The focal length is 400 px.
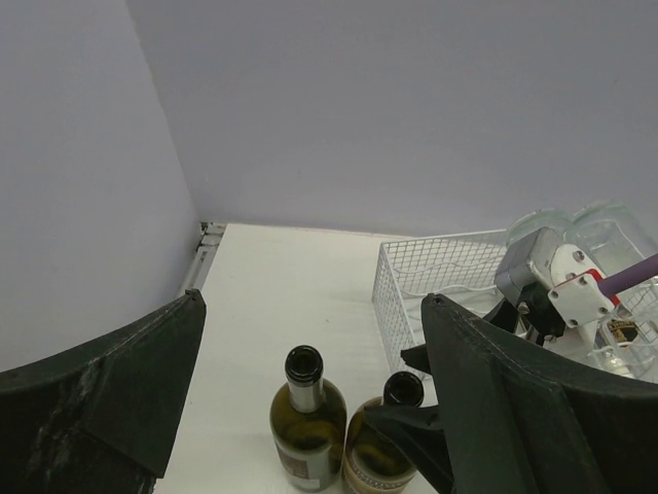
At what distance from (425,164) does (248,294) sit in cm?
37.2

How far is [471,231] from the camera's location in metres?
0.766

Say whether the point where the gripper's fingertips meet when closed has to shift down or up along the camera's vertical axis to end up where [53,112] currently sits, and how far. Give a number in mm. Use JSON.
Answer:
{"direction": "up", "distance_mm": 165}

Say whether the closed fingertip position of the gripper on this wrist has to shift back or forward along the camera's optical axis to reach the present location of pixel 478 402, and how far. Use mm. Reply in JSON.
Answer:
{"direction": "back", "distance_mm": 55}

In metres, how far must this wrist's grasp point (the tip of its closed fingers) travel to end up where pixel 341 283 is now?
0.565

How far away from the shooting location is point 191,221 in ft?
2.579

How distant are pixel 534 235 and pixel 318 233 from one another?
600mm

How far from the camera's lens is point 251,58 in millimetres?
569

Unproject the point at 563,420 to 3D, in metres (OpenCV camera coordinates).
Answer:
(0.035, 0.026, 0.060)

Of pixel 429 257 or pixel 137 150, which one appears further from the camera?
pixel 429 257

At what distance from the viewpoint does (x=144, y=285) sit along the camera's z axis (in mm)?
629

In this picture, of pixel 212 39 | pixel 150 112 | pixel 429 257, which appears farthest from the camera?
pixel 429 257

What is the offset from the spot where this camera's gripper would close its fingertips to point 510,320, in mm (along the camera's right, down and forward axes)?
(122, 25, 109)

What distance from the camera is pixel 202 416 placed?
0.557 meters

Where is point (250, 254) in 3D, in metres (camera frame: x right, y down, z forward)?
(-0.152, 0.005, 0.754)

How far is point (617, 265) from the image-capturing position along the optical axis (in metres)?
0.549

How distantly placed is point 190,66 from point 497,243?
61.1 cm

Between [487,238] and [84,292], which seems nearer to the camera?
[84,292]

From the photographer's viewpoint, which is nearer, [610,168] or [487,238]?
[610,168]

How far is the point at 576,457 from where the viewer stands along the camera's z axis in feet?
0.197

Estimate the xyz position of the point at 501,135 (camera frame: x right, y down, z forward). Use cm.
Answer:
(26.1, -17.9, 61.5)

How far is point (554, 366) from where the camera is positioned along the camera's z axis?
80mm

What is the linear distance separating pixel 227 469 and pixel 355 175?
0.486 m

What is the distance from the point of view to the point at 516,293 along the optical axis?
0.196 meters

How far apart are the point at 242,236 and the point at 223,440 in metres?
0.380

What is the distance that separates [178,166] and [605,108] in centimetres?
67.9

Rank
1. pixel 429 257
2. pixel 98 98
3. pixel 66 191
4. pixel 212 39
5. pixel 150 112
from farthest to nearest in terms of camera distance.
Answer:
pixel 429 257 → pixel 150 112 → pixel 212 39 → pixel 98 98 → pixel 66 191
